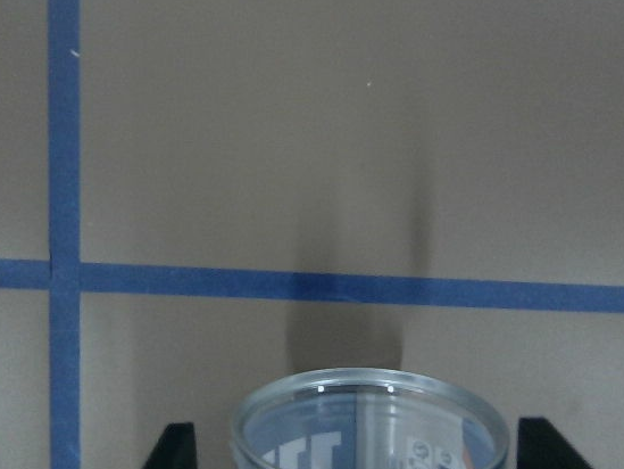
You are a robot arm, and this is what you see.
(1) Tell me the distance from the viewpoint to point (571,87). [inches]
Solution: Roughly 7.3 inches from the viewpoint.
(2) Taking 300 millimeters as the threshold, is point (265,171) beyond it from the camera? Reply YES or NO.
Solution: NO
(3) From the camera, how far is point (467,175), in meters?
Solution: 0.185 meters from the camera.
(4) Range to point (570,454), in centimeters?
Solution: Estimated at 12.1 centimeters.
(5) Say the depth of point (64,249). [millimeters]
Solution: Looks like 177 millimeters.
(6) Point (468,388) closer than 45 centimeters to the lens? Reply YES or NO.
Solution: YES
